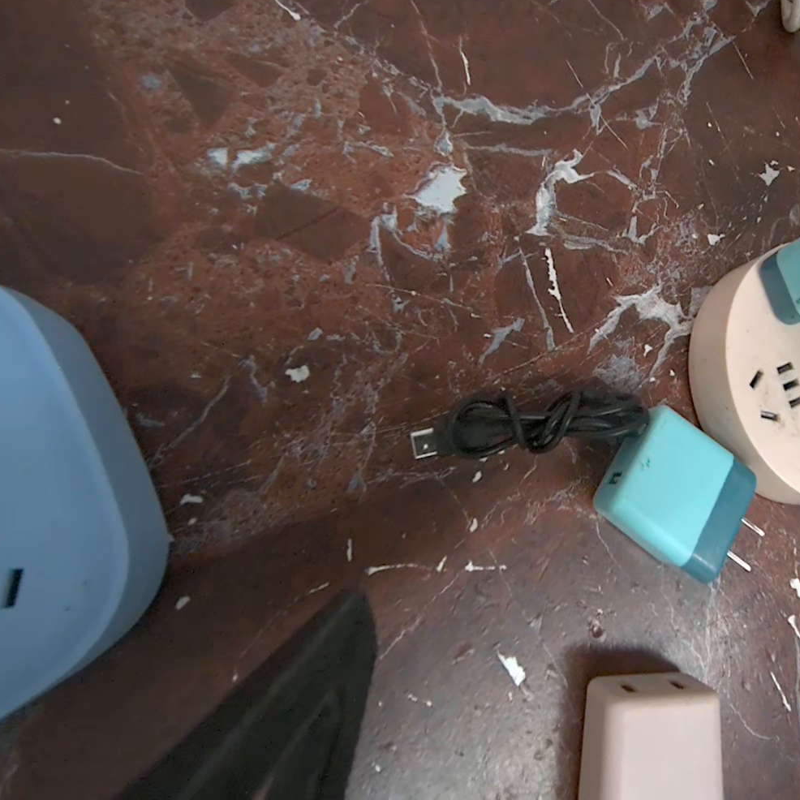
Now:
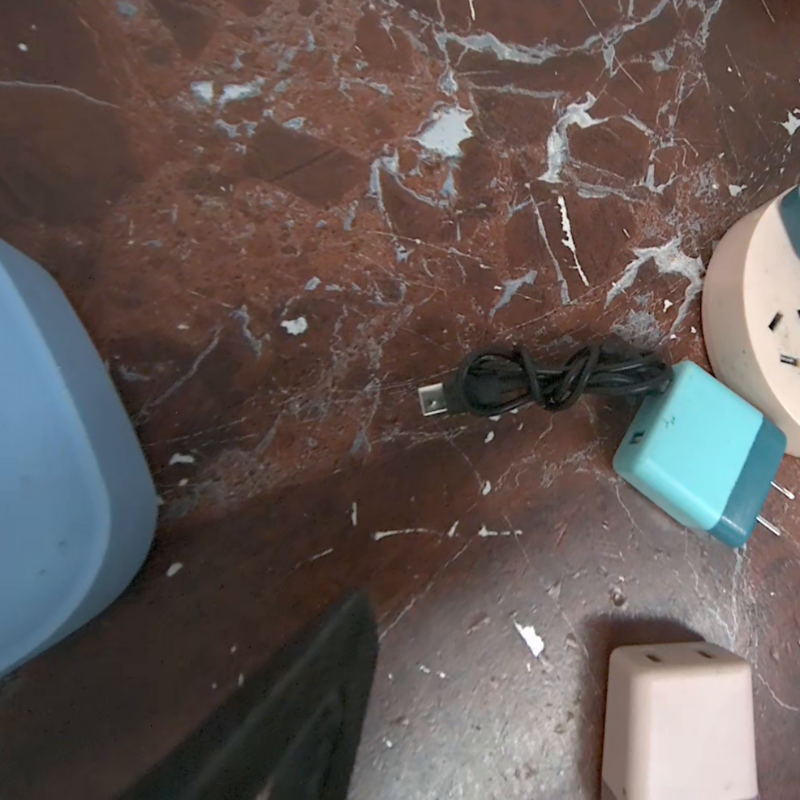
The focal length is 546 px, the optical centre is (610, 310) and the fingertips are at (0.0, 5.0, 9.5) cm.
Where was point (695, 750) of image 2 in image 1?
[664, 778]
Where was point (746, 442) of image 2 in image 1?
[718, 482]
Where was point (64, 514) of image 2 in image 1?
[88, 556]
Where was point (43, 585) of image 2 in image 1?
[67, 621]
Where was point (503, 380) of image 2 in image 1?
[490, 426]
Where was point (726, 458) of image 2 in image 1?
[698, 498]
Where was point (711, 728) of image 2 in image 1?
[680, 757]
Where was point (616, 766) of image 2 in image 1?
[590, 792]
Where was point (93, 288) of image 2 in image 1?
[115, 341]
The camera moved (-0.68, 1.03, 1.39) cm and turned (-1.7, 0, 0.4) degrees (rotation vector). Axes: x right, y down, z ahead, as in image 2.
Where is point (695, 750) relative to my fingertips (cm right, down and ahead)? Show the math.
In image 1: (664, 778)
Lens distortion: small
With the camera's turn undone = (664, 778) rotated by (1.7, 0, -0.4) degrees = (666, 750)
Parallax in x = 666 - 695 = -29 px
Pixels from centre = 666 - 610 = 56 px
Depth = (focal length * move right - pixels from centre * move ahead) / parallax = (546 * (-0.68) - 56 * 1.39) / (-29) = (-371.28 - 77.84) / (-29) = -449.12 / (-29) = 15.5 cm
Right of the camera ≈ 2.4 cm
Down from the camera ≈ 11.7 cm
From the fingertips = (right, down, depth) - fingertips = (2.4, 11.7, 15.5) - (0.0, 5.0, 9.5) = (2.4, 6.7, 6.0) cm
Between the fingers? no
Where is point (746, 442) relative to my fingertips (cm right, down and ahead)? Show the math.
In image 1: (718, 482)
Lens distortion: small
With the camera's turn undone = (718, 482) rotated by (1.7, 0, -0.4) degrees = (718, 464)
Parallax in x = 718 - 746 = -28 px
Pixels from centre = 718 - 610 = 108 px
Depth = (focal length * move right - pixels from centre * move ahead) / parallax = (546 * (-0.68) - 108 * 1.39) / (-28) = (-371.28 - 150.12) / (-28) = -521.4 / (-28) = 18.6 cm
Right of the camera ≈ 4.7 cm
Down from the camera ≈ 4.2 cm
From the fingertips = (right, down, depth) - fingertips = (4.7, 4.2, 18.6) - (0.0, 5.0, 9.5) = (4.7, -0.8, 9.1) cm
Between the fingers? no
